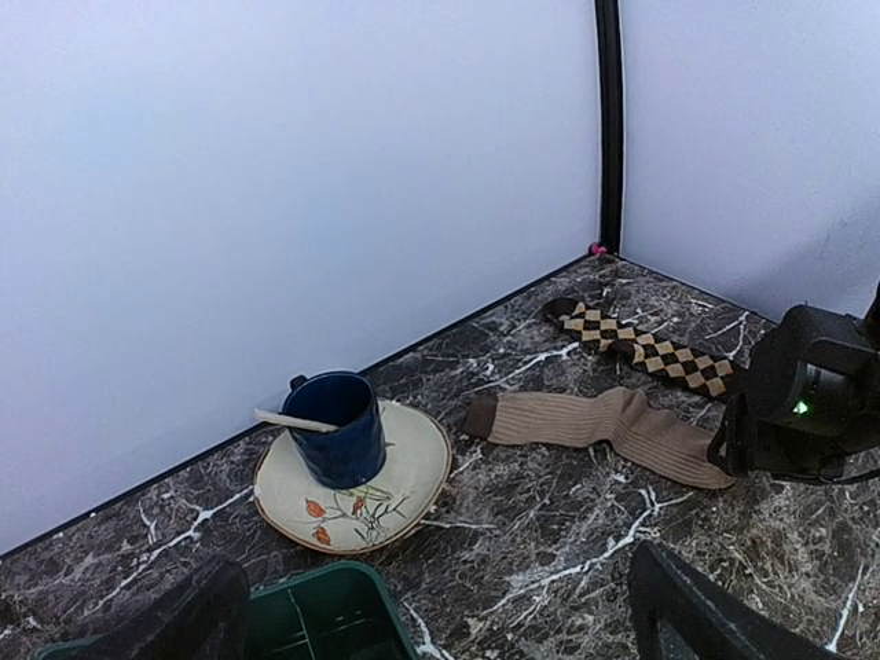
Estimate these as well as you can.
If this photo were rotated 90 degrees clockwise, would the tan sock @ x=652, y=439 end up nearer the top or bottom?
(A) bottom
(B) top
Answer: (A) bottom
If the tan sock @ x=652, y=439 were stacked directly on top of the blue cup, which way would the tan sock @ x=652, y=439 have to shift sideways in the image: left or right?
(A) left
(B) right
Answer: (A) left
